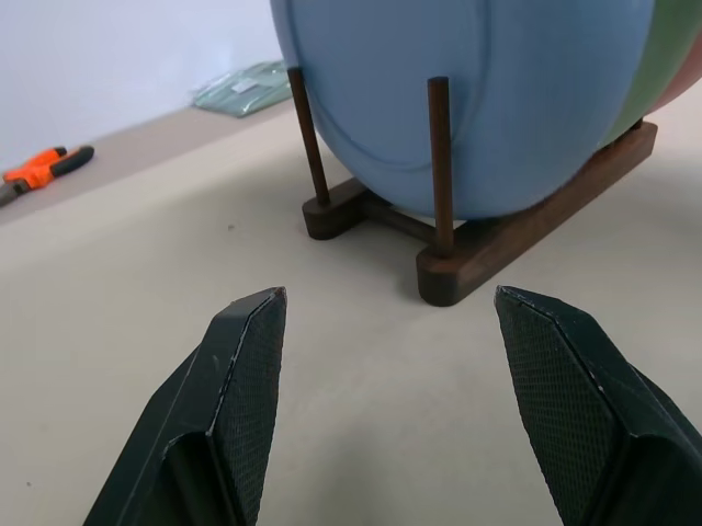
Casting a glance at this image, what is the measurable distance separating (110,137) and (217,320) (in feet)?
1.907

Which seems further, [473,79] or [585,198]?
[585,198]

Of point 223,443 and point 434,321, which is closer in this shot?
point 223,443

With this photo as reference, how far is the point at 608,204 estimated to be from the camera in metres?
0.241

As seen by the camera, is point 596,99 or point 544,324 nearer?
point 544,324

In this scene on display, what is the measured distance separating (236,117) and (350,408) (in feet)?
1.536

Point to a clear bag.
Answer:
(244, 86)

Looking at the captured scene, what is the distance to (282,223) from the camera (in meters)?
0.285

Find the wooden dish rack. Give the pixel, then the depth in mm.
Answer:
(516, 236), 213 mm

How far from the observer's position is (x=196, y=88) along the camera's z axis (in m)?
0.622

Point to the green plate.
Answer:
(668, 60)

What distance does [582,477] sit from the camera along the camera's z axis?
0.067 m

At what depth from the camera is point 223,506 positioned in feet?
0.209

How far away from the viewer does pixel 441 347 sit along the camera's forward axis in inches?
6.77

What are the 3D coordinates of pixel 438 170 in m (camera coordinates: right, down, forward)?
(0.035, -0.038, 0.174)

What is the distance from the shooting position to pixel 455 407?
14.6 cm

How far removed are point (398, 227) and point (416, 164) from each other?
0.177 feet

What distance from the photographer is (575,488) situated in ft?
0.225

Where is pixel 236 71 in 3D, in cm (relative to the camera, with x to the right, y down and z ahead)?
(-17.1, -29.0, 64.7)

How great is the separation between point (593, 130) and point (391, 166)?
3.52 inches

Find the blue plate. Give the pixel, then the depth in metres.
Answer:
[493,98], 0.150 metres
